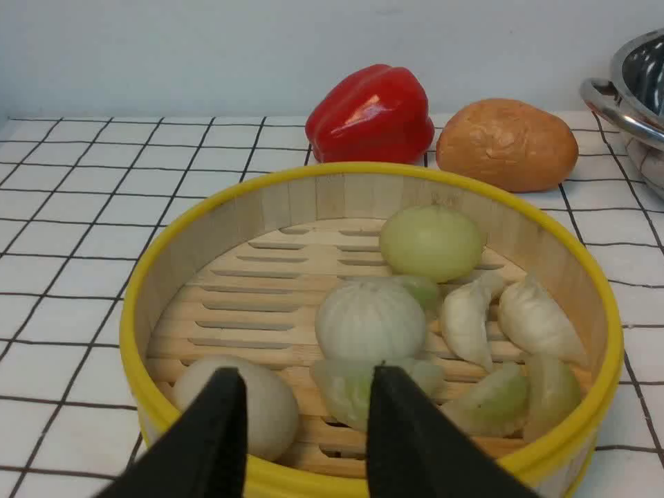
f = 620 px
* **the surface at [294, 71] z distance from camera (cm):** 54.8
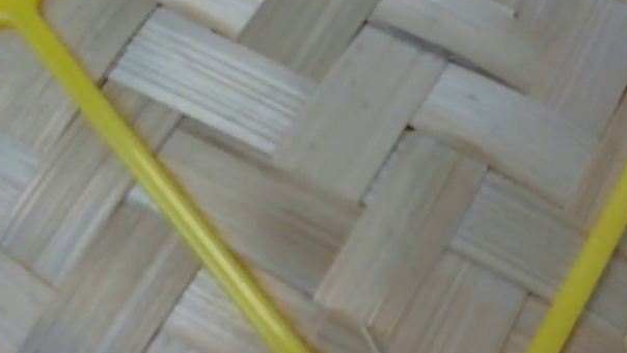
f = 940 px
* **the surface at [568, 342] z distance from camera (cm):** 12.2
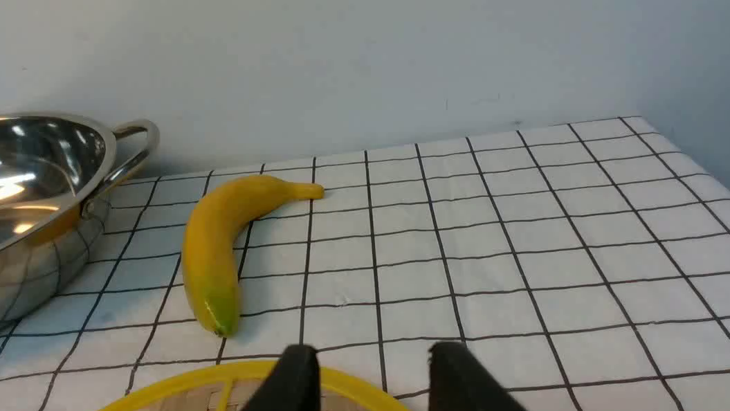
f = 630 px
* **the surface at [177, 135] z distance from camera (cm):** 56.4
